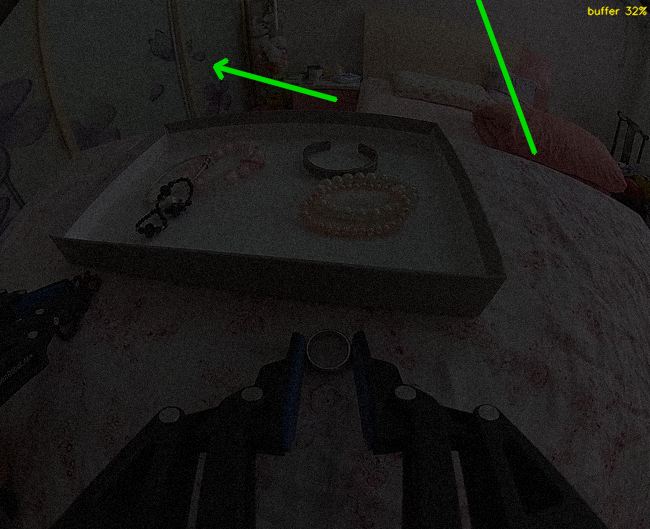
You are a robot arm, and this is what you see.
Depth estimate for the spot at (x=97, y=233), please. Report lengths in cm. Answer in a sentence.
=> It's about 19.0cm away.
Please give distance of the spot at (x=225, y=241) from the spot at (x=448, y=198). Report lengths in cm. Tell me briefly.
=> roughly 16.7cm
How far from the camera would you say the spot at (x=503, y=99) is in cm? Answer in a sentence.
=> It's about 132.0cm away.
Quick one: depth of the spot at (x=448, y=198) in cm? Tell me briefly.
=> 19.5cm, roughly.
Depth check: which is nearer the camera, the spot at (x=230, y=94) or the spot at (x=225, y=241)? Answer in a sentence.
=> The spot at (x=225, y=241) is closer to the camera.
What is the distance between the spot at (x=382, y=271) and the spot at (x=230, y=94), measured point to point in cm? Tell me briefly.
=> 202.3cm
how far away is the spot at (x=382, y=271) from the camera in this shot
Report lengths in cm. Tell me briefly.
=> Somewhere near 11.3cm.
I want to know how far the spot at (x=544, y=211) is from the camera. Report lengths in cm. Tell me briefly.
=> Approximately 20.1cm.
